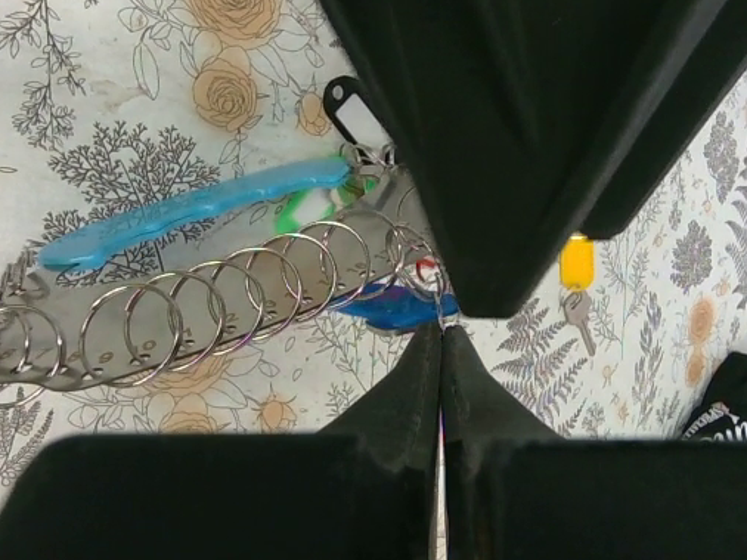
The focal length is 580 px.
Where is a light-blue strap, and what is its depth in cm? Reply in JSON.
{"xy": [87, 248], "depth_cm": 18.9}
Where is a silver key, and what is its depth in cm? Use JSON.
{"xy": [576, 305], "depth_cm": 38.3}
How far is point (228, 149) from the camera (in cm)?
23.9
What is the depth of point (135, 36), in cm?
21.4
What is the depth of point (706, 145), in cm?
46.1
